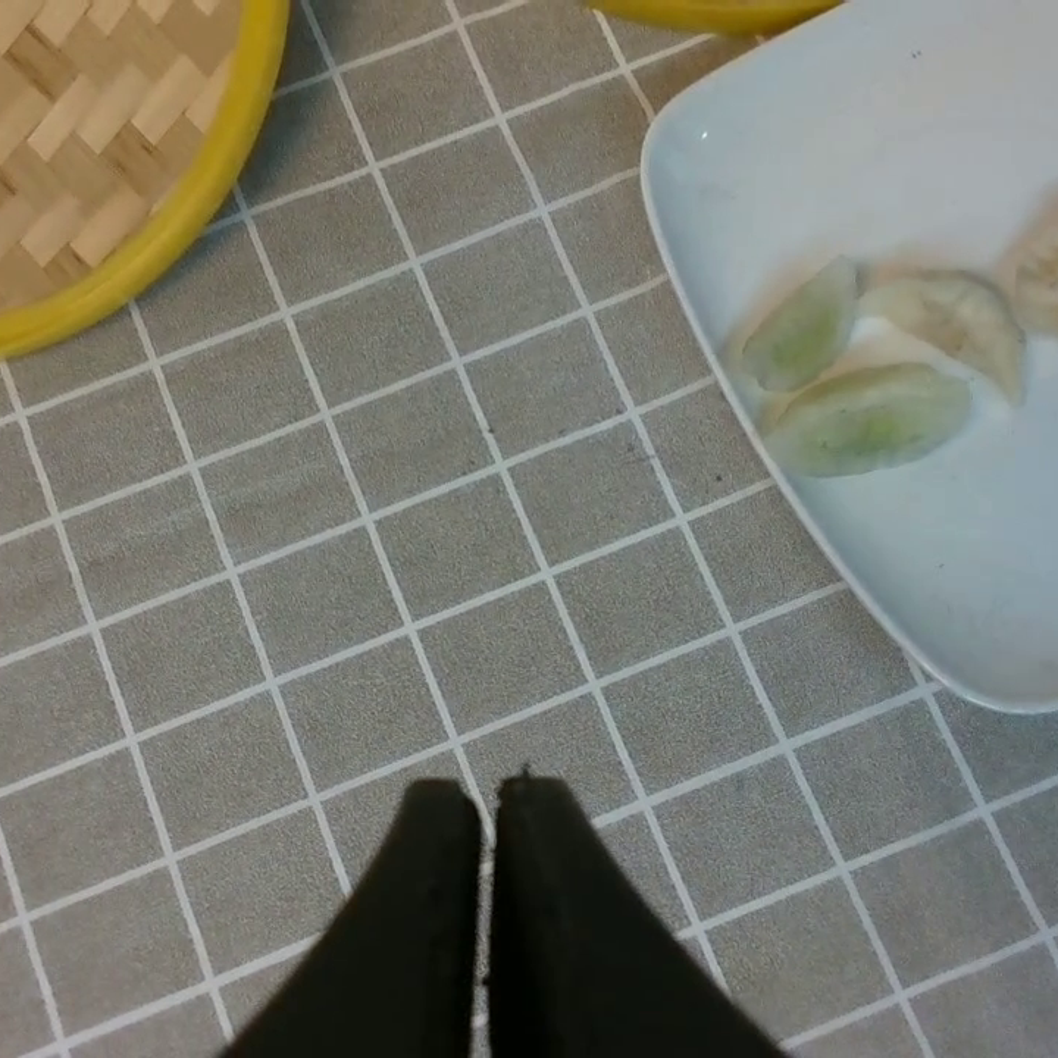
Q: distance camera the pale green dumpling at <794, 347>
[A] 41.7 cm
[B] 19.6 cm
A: A
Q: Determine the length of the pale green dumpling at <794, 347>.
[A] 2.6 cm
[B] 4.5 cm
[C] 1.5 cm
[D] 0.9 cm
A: B
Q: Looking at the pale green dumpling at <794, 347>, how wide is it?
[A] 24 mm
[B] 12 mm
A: A
